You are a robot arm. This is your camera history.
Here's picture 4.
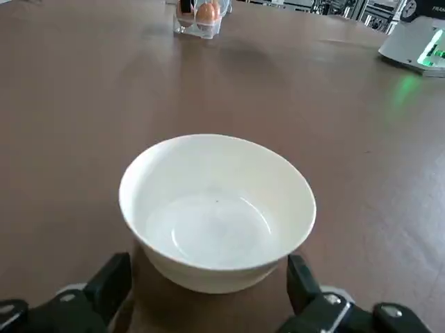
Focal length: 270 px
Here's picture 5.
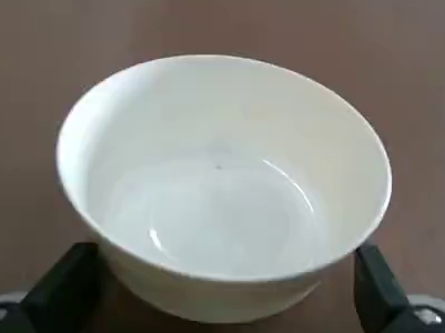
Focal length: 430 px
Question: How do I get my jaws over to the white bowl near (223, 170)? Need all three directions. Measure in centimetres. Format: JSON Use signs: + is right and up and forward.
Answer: {"right_cm": -0.5, "up_cm": 1.7, "forward_cm": 4.4}

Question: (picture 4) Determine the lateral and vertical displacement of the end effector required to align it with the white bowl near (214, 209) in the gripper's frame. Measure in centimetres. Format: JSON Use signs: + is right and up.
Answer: {"right_cm": 0.1, "up_cm": 1.6}

